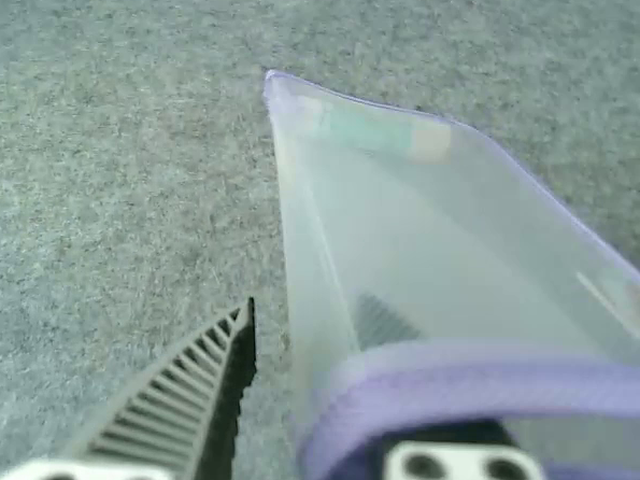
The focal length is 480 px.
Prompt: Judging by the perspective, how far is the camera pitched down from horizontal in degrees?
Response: 70

